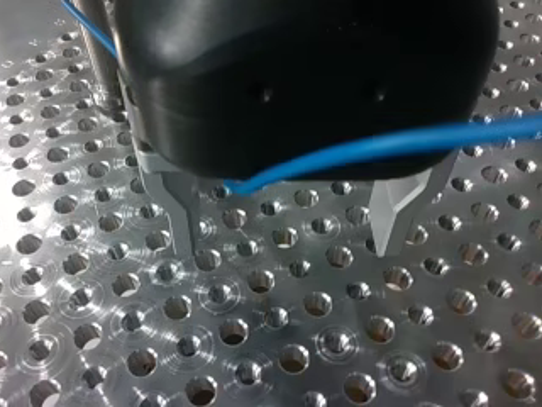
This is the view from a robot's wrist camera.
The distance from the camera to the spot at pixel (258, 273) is 17.2 cm.
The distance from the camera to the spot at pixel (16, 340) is 15.5 cm.
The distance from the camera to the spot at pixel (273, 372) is 14.9 cm.
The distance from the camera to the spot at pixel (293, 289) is 16.8 cm.
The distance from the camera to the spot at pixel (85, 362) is 15.1 cm.
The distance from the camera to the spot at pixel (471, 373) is 15.0 cm.
